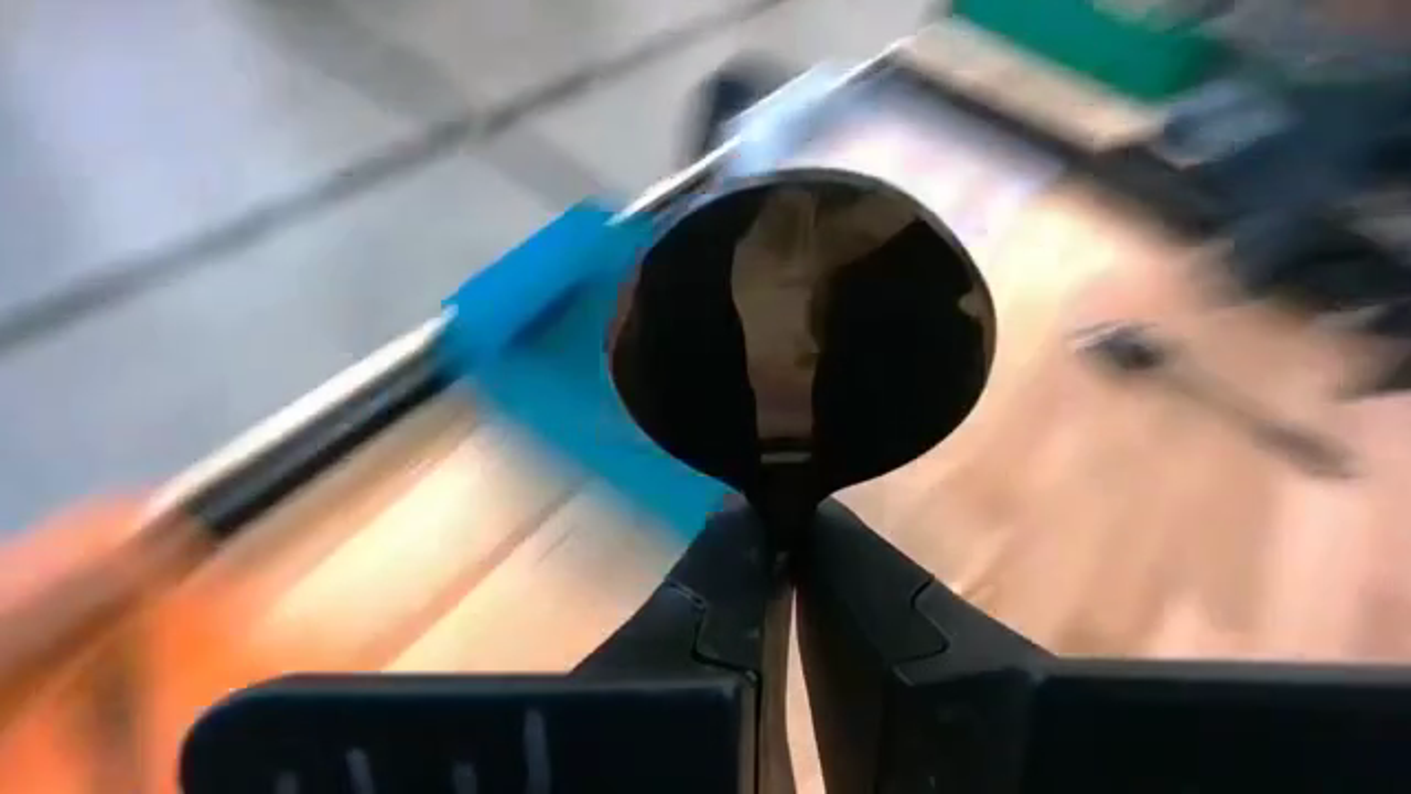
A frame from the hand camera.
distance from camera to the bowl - 94 mm
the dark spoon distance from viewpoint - 85 mm
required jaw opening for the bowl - 42 mm
